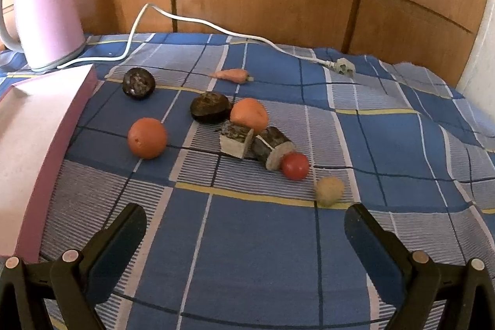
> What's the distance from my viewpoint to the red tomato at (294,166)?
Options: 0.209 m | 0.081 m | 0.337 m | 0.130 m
0.209 m
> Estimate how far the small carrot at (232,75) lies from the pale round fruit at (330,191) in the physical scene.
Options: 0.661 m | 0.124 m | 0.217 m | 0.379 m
0.217 m
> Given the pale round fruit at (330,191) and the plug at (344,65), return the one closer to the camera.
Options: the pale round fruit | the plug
the pale round fruit
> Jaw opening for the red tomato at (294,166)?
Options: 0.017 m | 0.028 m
0.028 m
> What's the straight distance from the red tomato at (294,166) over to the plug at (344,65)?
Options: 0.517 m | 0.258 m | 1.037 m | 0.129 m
0.258 m
